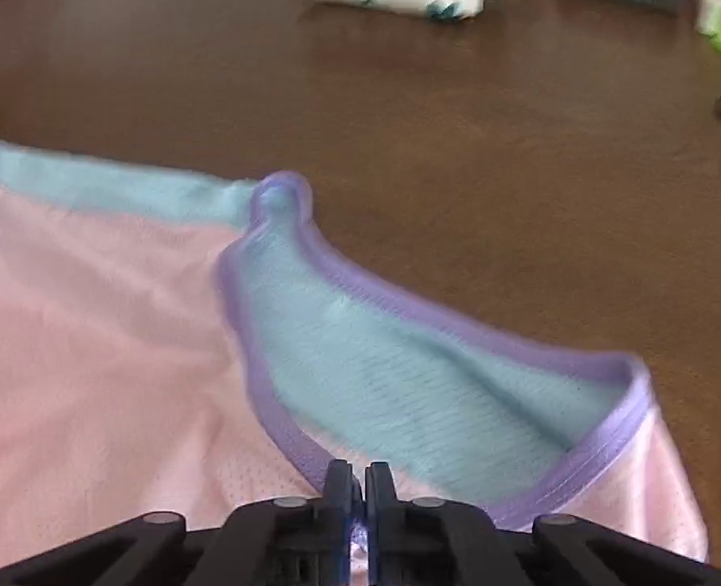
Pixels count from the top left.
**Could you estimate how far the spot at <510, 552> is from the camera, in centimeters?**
7.7

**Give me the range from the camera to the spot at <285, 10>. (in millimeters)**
417

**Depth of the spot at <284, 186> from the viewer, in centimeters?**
26.2

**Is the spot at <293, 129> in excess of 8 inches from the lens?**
Yes

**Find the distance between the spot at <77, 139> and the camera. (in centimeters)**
32.0

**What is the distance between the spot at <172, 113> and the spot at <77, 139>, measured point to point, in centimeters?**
6.0

